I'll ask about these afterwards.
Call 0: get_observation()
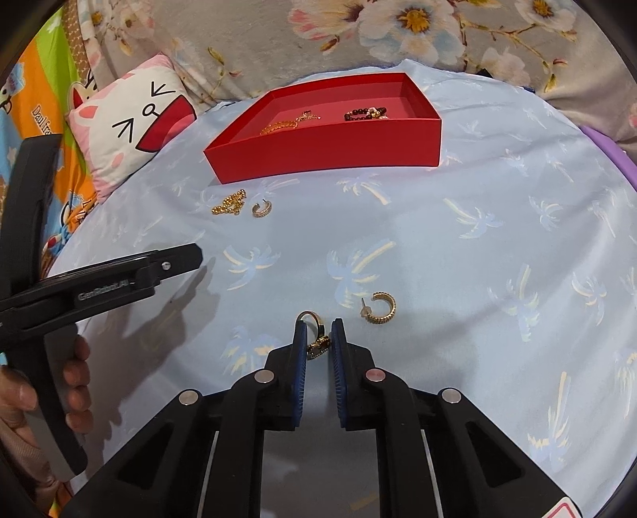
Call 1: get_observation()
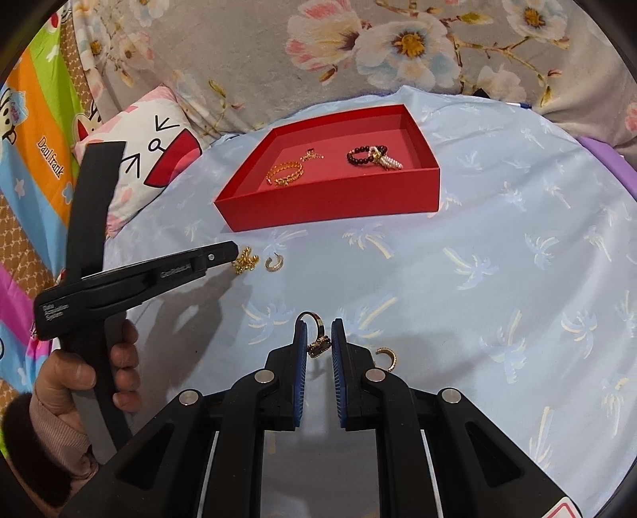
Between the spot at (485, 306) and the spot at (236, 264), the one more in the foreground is the spot at (485, 306).
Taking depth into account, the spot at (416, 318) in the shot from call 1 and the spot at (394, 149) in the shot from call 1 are 26.7 cm apart.
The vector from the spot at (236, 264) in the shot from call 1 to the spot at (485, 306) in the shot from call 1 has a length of 23.2 cm.
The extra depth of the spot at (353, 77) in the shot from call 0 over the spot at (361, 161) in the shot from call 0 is 10.3 cm.
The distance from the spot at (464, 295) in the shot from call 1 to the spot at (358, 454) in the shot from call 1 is 12.9 cm.
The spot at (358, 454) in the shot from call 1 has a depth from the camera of 11.1 cm.
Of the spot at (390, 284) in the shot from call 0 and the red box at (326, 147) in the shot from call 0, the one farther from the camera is the red box at (326, 147) in the shot from call 0.
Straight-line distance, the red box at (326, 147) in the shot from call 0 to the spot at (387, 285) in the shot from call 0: 14.1 cm.
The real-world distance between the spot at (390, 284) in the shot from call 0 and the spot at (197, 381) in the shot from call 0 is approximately 13.0 cm.
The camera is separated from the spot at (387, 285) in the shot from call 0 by 14.0 cm.
